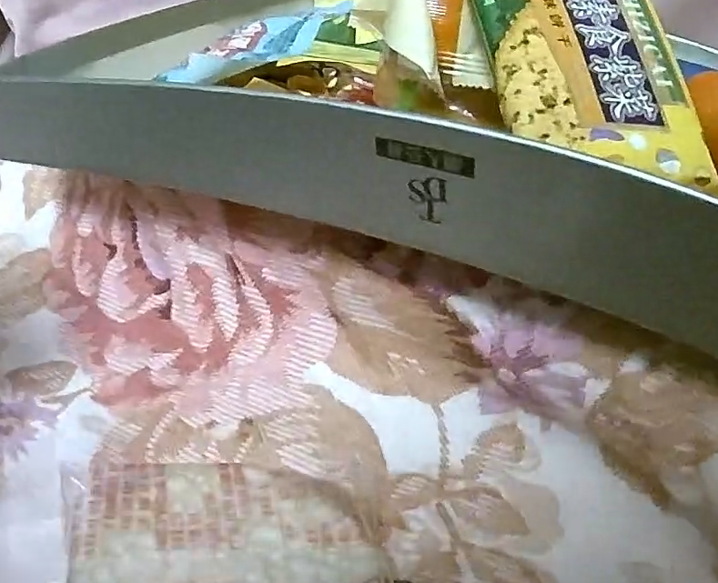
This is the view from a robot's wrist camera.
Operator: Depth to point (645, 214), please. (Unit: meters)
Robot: About 0.130 m.
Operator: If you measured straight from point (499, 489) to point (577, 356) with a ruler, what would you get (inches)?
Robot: About 1.7 in.
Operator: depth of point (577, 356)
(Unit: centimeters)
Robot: About 17.1 cm.
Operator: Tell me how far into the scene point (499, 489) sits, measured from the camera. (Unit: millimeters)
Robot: About 183 mm.
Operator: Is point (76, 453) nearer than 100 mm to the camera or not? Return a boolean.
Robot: False
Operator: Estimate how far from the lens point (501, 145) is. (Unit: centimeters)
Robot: About 13.9 cm.
